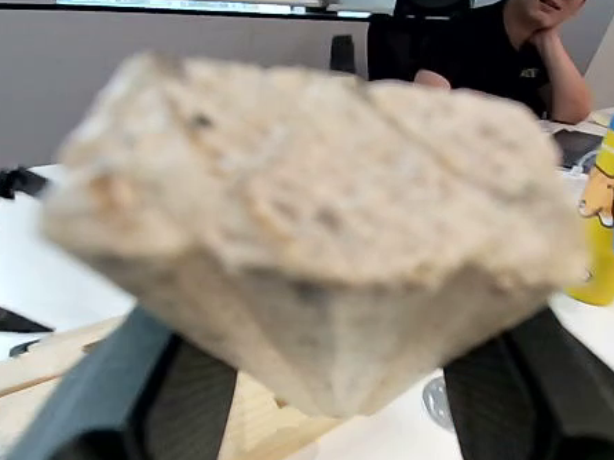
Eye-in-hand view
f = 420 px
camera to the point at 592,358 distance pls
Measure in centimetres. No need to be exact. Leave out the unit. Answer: 6
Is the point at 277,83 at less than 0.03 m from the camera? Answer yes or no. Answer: No.
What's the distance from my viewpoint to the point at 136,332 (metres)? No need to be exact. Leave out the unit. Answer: 0.07
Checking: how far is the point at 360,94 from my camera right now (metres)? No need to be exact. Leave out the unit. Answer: 0.06
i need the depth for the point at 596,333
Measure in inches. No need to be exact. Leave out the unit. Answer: 17
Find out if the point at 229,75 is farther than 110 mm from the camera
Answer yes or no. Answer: No.
